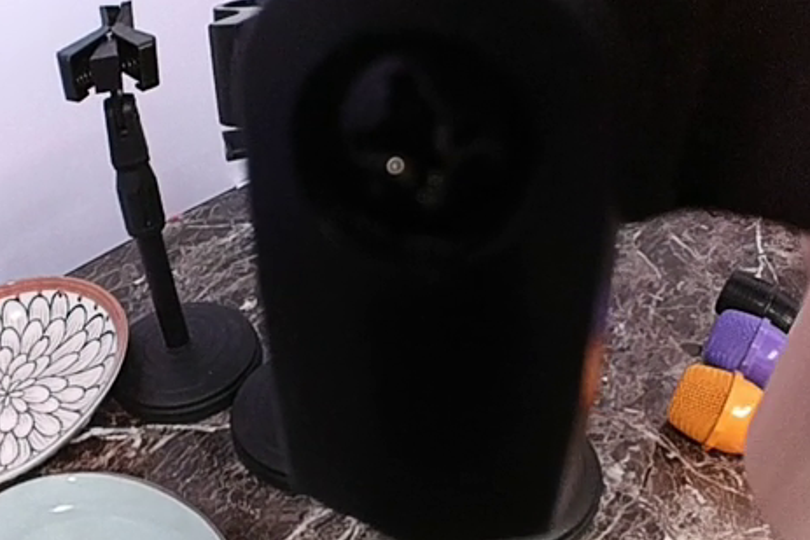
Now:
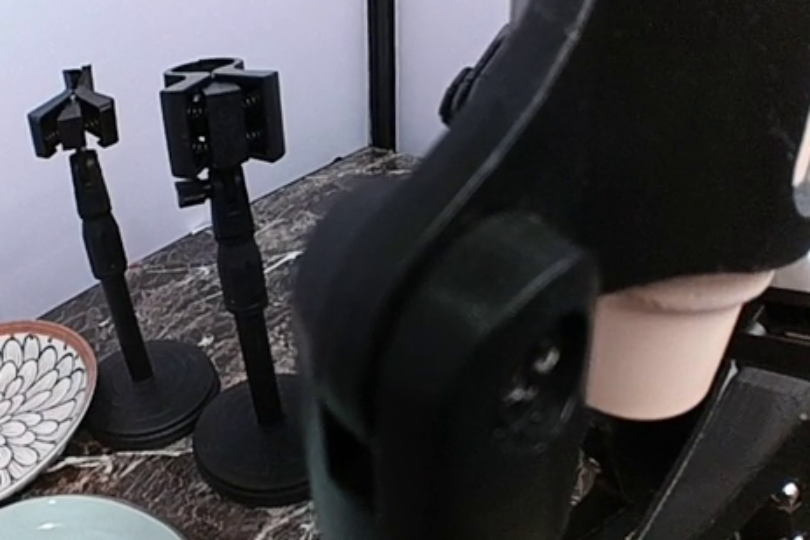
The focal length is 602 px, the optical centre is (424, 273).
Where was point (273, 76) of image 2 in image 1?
hidden
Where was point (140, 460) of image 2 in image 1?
[172, 435]
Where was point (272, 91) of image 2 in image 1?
hidden
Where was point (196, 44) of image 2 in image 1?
out of view
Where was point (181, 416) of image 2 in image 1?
[218, 388]
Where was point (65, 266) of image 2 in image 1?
[94, 224]
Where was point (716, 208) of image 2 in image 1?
on the gripper
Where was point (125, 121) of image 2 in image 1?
[169, 67]
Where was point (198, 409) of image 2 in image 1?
[238, 381]
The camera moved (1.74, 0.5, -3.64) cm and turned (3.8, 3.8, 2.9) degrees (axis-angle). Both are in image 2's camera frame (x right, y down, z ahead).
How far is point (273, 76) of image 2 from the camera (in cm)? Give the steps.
Same point in image 1: hidden, so can't triangulate
Estimated depth ~ 24.6 cm
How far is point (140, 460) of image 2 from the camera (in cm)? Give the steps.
Same point in image 1: (172, 435)
Lens distortion: too large to triangulate
Estimated depth ~ 35.3 cm
